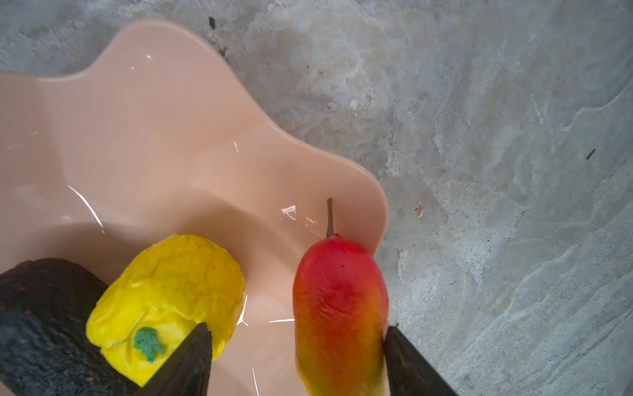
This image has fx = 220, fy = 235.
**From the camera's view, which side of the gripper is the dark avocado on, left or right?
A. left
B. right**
A

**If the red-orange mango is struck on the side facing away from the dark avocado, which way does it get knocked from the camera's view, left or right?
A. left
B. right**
A

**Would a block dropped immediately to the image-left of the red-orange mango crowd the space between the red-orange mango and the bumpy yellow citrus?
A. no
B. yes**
B

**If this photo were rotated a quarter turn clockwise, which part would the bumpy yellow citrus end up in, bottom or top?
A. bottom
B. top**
B

